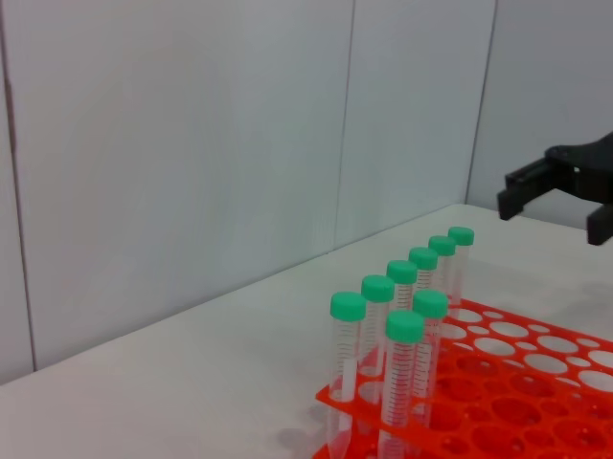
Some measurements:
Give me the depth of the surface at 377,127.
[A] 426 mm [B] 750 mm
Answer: [B] 750 mm
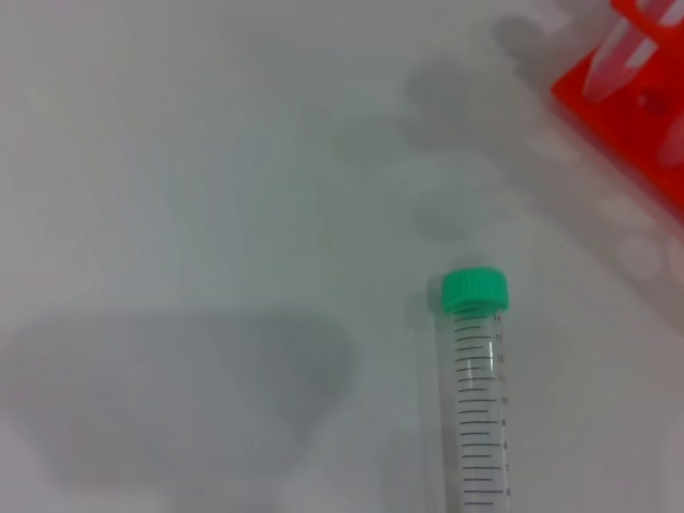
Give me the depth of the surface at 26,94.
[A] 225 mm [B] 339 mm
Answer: [A] 225 mm
